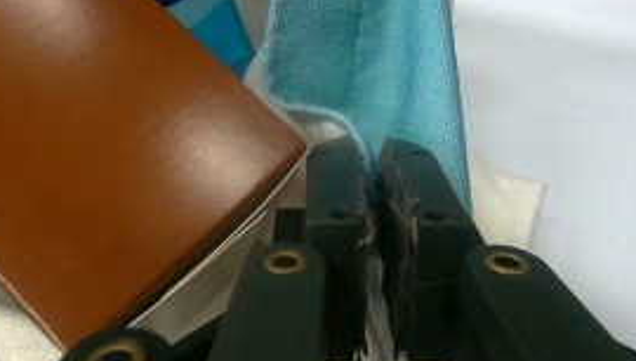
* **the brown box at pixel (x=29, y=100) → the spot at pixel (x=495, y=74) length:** 0.19 m
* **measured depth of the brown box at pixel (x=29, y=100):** 0.11 m
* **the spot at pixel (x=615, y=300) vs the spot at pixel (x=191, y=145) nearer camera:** the spot at pixel (x=191, y=145)
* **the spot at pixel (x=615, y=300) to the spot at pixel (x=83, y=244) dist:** 0.16 m
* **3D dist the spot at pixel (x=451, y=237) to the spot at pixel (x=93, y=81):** 0.07 m
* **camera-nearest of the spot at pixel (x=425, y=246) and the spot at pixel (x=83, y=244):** the spot at pixel (x=425, y=246)
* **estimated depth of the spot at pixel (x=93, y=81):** 0.10 m
